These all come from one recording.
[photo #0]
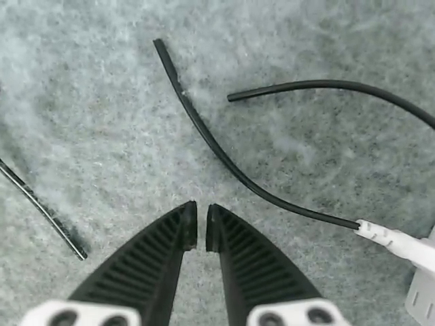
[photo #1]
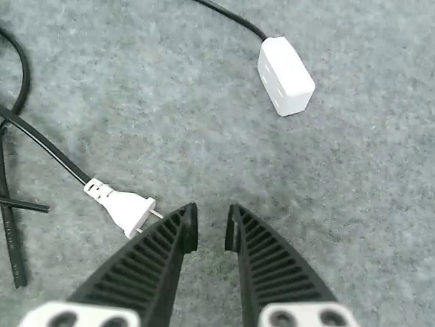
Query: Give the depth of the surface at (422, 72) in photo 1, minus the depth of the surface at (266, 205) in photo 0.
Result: 4.3 inches
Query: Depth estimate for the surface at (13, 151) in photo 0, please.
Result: 5.7 inches
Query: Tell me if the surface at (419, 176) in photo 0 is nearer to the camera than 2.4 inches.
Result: no
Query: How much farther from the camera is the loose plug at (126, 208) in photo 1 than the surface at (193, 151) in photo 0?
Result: 1.1 inches
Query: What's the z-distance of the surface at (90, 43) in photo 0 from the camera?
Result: 5.3 inches
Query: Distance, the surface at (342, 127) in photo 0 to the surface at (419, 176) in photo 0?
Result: 1.8 inches
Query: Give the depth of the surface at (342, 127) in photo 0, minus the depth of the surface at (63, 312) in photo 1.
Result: 2.7 inches
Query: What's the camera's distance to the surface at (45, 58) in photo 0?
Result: 5.3 inches
